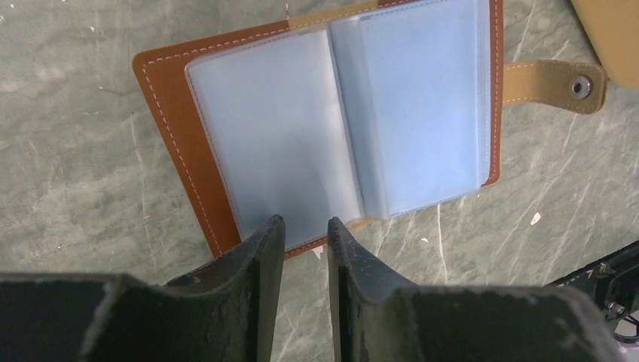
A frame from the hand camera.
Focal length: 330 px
- Which is at a greater distance from the camera, point (345, 245) or point (123, 186)? Answer in a sentence.
- Point (123, 186), it's more distant.
- Report the depth value at point (104, 48). Answer in a sentence.
- That's 4.4 inches.
- Work out which of point (157, 246) and point (516, 166) is closer to the camera. Answer in a sentence.
- Pretty sure it's point (157, 246).
- is point (244, 194) nearer to camera compared to point (555, 126)
- yes
